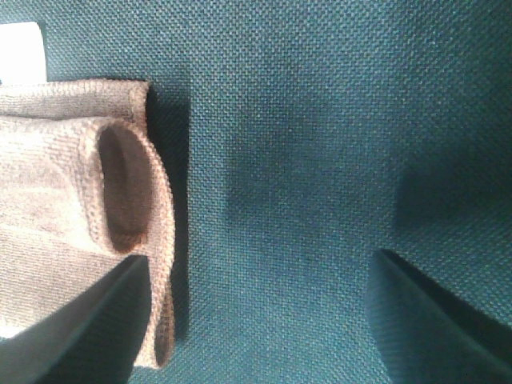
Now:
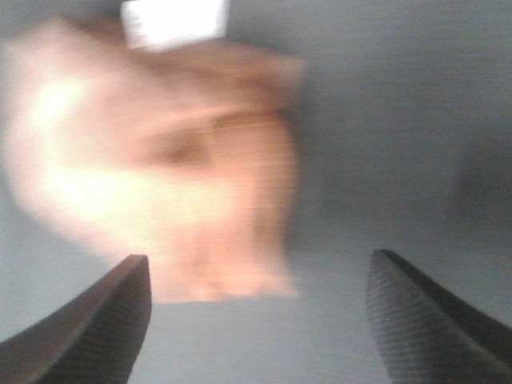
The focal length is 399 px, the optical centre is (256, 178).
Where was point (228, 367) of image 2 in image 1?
out of view
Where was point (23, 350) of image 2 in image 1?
on the gripper
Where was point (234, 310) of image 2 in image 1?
out of view
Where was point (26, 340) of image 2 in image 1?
on the gripper
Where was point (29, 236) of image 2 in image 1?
out of view
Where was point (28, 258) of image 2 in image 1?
out of view
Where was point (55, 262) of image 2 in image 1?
out of view
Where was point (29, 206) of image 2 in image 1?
out of view
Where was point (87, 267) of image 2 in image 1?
out of view
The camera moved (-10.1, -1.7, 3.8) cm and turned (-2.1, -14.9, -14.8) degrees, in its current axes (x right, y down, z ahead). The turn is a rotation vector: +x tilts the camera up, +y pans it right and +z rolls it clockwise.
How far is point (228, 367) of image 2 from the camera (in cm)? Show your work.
In image 1: out of view, so can't triangulate
Depth by eye ≈ 25.4 cm
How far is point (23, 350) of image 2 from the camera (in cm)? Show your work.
In image 1: it moves with the camera, so can't triangulate
Depth by eye ≈ 7.0 cm
